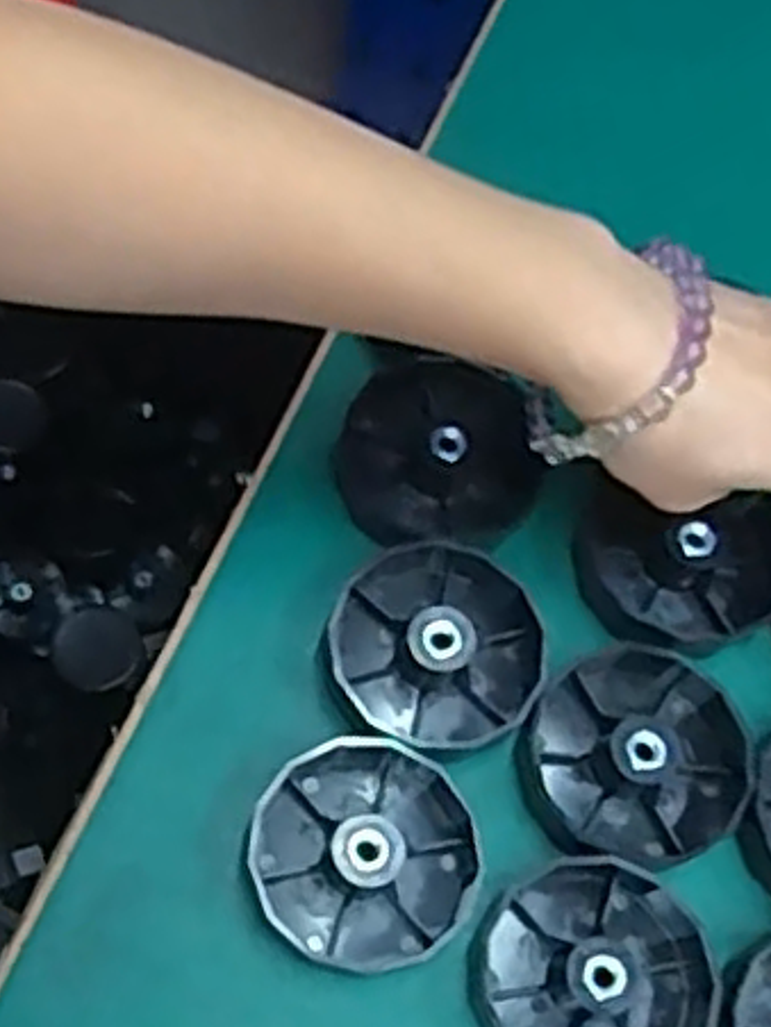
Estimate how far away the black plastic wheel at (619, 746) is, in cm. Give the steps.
Edges: (517, 759), (750, 759)
Physical size ≈ 7.2 cm
Size in the image = 750 - 517 = 233 px
Focal length ≈ 1280 px
Distance = focal length × physical size / size in the image = 1280 × 7.2 / 233 = 39.6 cm
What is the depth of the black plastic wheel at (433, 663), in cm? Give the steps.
Edges: (322, 650), (543, 650)
Physical size ≈ 7.0 cm
Size in the image = 543 - 322 = 221 px
Distance = focal length × physical size / size in the image = 1280 × 7.0 / 221 = 40.5 cm
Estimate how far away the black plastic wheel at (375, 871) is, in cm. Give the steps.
Edges: (362, 737), (362, 975)
Physical size ≈ 7.1 cm
Size in the image = 975 - 737 = 238 px
Distance = focal length × physical size / size in the image = 1280 × 7.1 / 238 = 38.2 cm
